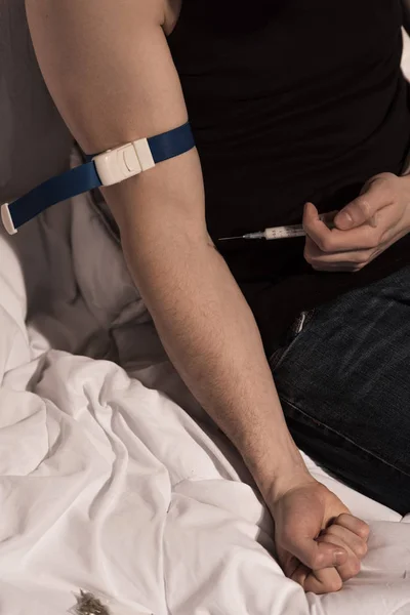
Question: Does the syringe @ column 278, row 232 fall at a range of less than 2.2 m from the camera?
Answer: Yes

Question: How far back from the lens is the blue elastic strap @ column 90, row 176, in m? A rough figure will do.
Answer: About 1.00 m from the camera.

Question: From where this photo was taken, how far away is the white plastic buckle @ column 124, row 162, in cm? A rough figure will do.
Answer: Close to 98 cm.

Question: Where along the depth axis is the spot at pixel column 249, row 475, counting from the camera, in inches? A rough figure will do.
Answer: About 41 in.

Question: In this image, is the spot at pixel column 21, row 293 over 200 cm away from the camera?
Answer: No

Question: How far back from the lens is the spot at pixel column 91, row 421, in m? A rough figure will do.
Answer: Roughly 1.05 m from the viewpoint.

